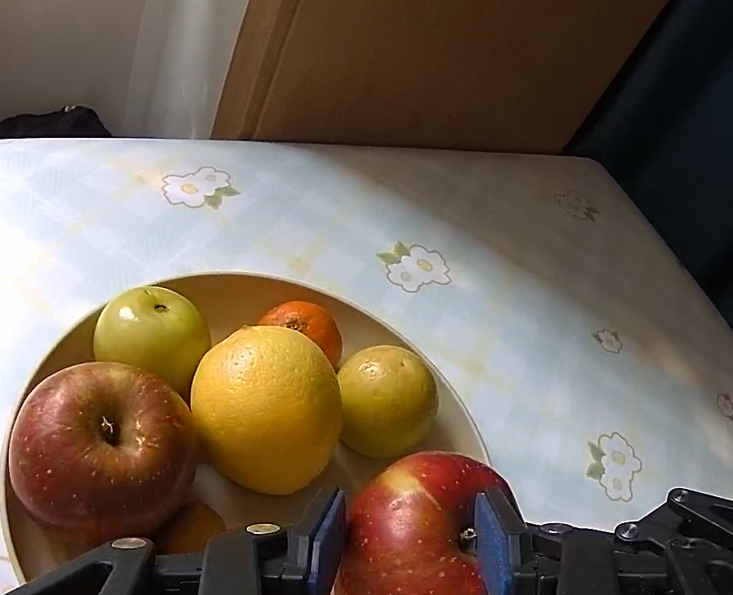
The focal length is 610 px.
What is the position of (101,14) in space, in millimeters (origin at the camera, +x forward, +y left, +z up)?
(829, 421, 456)

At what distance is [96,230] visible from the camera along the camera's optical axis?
11.68 inches

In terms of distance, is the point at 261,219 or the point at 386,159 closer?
the point at 261,219

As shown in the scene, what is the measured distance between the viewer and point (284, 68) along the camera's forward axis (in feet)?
1.262

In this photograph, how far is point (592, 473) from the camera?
30.4cm

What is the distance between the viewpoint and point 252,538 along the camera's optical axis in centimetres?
9.8

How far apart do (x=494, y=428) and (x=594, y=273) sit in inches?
7.39

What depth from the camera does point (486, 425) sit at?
300mm

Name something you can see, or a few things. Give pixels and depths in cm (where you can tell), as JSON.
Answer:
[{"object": "green apple", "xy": [149, 325], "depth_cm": 21.6}, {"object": "bowl", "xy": [468, 427], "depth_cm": 26.1}, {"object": "lime-yellow citrus", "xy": [388, 400], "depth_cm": 23.9}, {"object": "tangerine", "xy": [301, 325]}, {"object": "flowered bench", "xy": [542, 313], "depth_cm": 37.6}]

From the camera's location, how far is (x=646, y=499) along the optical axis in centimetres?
30.5

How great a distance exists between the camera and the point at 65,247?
282 mm

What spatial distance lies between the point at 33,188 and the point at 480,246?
280mm

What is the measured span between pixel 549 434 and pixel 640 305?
0.174 m

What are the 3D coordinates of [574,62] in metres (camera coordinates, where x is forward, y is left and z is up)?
(0.469, -0.171, 0.203)

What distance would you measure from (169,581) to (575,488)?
0.833ft

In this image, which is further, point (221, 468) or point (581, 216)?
point (581, 216)

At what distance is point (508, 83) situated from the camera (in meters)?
0.466

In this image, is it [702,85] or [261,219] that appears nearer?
[261,219]
